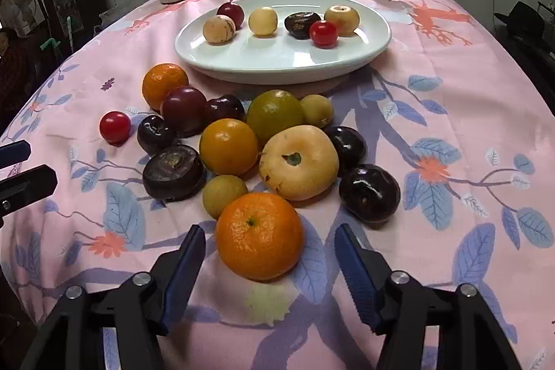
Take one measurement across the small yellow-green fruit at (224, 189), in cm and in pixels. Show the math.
Physical size ≈ 2.7 cm
Edge pixels: (204, 207), (239, 177)
Size in pixels = √((239 − 204)² + (207 − 177)²) = 46 px
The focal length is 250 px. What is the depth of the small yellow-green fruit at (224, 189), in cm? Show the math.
Depth = focal length × physical size / size in pixels = 250 × 2.7 / 46 = 14.7 cm
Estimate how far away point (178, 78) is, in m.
0.21
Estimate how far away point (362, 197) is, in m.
0.13
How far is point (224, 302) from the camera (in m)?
0.11
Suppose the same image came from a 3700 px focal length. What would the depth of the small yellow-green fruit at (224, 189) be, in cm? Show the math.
Depth = focal length × physical size / size in pixels = 3700 × 2.7 / 46 = 217.2 cm
